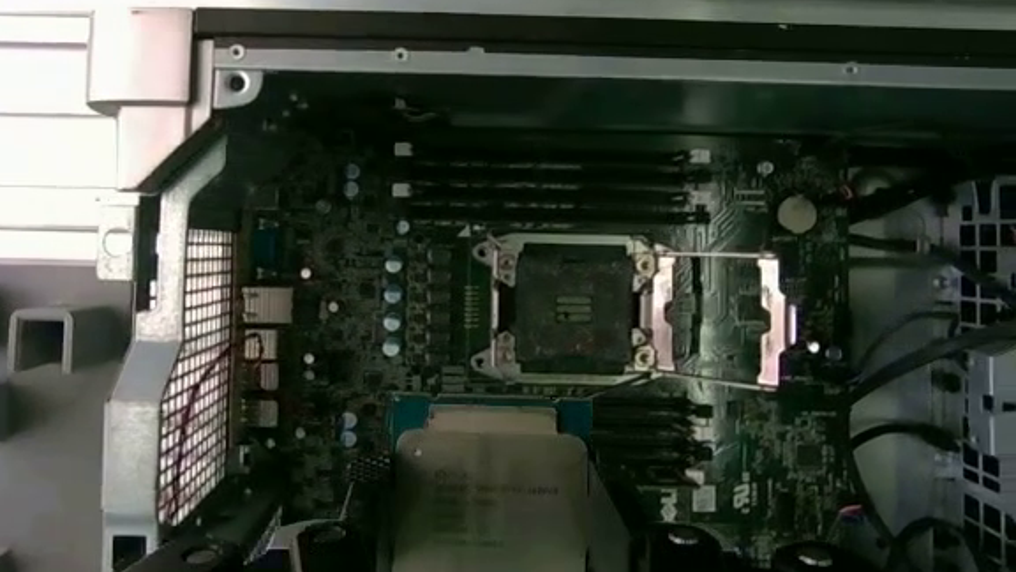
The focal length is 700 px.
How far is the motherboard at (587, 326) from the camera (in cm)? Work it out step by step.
Actual size ~ 30.1 cm
Opposite edges: (244, 296), (845, 349)
Size in the image = sqrt((845 - 244)**2 + (349 - 296)**2) = 603 px
Depth = focal length * actual size / size in the image = 700 * 30.1 / 603 = 34.9 cm
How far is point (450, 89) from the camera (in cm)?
24.8
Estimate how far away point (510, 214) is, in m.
0.36
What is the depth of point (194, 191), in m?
0.22
